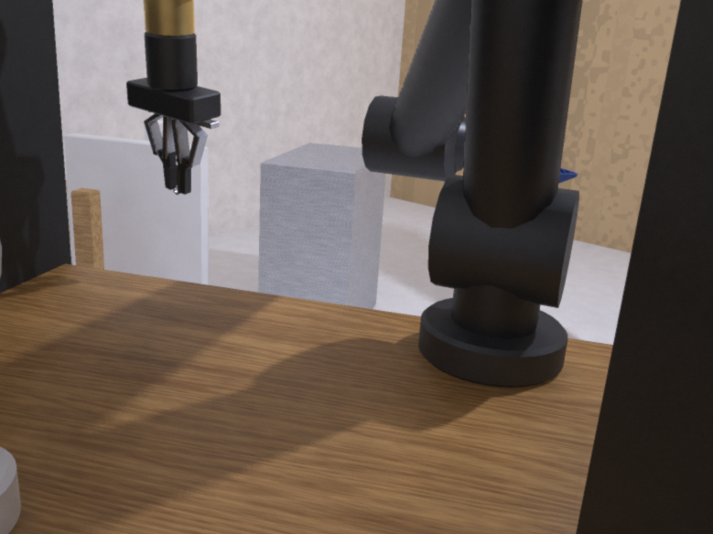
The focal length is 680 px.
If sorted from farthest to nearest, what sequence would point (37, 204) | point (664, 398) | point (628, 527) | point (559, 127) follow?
1. point (37, 204)
2. point (559, 127)
3. point (628, 527)
4. point (664, 398)

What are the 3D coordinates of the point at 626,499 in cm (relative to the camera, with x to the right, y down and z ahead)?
(13.4, 11.5, 33.7)

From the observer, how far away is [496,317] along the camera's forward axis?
59.5 centimetres

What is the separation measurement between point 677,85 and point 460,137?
2.030ft

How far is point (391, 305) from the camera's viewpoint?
2.490 meters

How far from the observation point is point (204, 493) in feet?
1.406

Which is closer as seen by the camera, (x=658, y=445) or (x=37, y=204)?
(x=658, y=445)

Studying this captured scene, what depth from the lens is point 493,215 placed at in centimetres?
55.9

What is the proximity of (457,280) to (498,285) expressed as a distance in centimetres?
3.7

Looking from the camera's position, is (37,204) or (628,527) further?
(37,204)

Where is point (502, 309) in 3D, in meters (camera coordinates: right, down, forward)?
(0.127, 0.037, 0.592)

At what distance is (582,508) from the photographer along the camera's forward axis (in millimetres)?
372

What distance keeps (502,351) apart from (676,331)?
27.9 cm

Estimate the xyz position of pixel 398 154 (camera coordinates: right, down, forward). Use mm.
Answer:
(55, -147, 882)

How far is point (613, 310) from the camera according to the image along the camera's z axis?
2.588 meters

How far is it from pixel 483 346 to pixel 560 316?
2016 millimetres

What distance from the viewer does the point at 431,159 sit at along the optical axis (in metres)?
0.868

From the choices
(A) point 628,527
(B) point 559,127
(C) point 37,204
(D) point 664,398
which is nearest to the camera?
(D) point 664,398

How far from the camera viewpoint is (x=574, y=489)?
1.494ft

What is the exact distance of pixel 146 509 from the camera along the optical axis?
411 mm

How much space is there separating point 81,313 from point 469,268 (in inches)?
15.28

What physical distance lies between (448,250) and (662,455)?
29.3 centimetres
